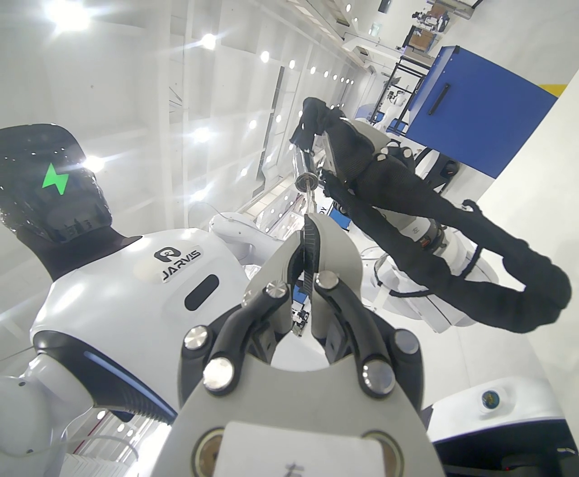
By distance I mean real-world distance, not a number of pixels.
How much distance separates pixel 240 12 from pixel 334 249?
492.1 cm

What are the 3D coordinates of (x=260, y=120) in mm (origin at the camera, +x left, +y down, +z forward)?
(810, -2464, 4893)

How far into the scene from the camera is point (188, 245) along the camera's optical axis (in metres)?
0.359

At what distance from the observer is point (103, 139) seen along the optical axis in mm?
2596

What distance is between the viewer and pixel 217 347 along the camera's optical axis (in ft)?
0.216

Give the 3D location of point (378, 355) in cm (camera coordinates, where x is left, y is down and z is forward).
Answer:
(-2.4, 3.7, 6.3)

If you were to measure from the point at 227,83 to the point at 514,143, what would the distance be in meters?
4.157

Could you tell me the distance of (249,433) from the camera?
47 millimetres

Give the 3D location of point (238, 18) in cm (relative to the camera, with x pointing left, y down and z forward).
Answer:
(96.2, -345.8, 337.1)

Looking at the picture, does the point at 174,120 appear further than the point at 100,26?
Yes

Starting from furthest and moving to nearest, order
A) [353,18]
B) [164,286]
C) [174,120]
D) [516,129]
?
[353,18]
[174,120]
[516,129]
[164,286]

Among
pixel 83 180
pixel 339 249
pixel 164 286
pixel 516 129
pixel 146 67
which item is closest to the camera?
pixel 339 249

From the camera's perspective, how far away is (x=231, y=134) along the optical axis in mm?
4370

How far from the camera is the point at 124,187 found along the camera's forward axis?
3.078 m

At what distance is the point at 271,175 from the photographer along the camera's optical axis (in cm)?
627.4

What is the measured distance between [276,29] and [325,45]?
2.063 m

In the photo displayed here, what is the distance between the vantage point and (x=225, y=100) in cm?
389.5

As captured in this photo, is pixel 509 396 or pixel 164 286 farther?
pixel 509 396

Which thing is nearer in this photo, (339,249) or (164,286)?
(339,249)

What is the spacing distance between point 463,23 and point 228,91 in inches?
197.78

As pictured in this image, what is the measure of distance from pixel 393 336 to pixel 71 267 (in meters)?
0.469

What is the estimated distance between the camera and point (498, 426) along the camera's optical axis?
1.583 ft

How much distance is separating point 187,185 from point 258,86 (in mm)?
2468
